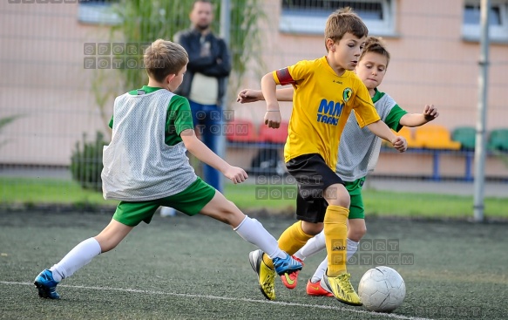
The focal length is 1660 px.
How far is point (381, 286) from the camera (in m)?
8.969
